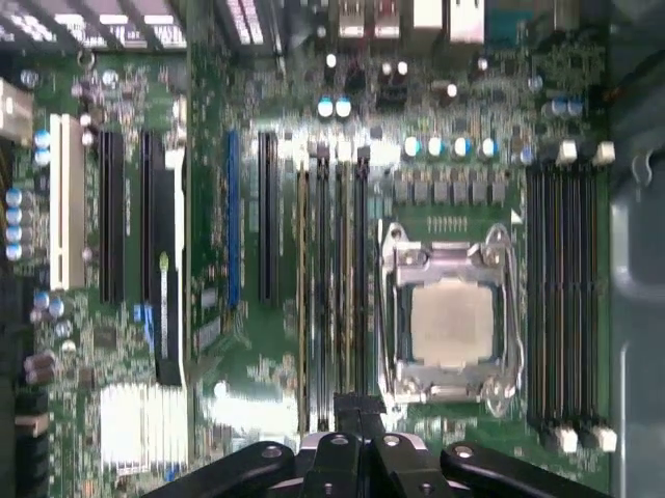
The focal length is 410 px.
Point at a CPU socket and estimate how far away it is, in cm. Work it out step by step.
Location: (449, 331)
Endpoints: (449, 401), (452, 242)
Span in the image = √((452 − 449)² + (401 − 242)²) = 159 px
Actual span ≈ 8.4 cm
Distance from the camera = focal length × actual span ÷ span in the image = 410 × 8.4 ÷ 159 = 21.7 cm
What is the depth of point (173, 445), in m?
0.209
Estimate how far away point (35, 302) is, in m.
0.206
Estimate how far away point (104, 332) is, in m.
0.215
